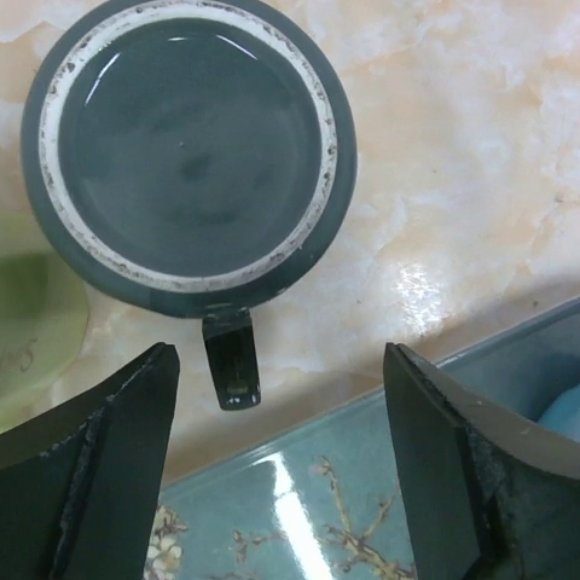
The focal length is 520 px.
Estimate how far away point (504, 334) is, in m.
0.213
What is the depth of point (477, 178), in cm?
22.3
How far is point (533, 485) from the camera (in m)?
0.063
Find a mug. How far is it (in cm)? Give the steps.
Position in the image: (190, 132)
Edge pixels: (64, 34), (312, 266)
Size in pixels = √((312 − 64)² + (266 − 34)²) = 340 px
True size ≈ 8.1 cm
Depth = focal length × true size / size in pixels = 520 × 8.1 / 340 = 12.4 cm
